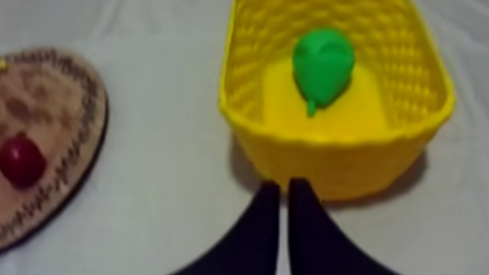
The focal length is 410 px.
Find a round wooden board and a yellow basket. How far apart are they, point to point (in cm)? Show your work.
Round wooden board: pixel (57, 126), depth ≈ 38.3 cm
Yellow basket: pixel (256, 26), depth ≈ 40.8 cm
Difference across the image ≈ 24.0 cm
Depth difference = 40.8 − 38.3 = 2.5 cm
Distance = √(difference across the image² + depth difference²) = √(24.0² + 2.5²) = 24.1 cm
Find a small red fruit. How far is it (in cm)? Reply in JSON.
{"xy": [21, 160], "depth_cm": 31.1}
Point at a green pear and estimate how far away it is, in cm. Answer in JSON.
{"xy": [322, 65], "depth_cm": 39.7}
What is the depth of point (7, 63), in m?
0.443
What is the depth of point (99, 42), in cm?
48.8
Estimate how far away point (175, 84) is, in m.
0.435
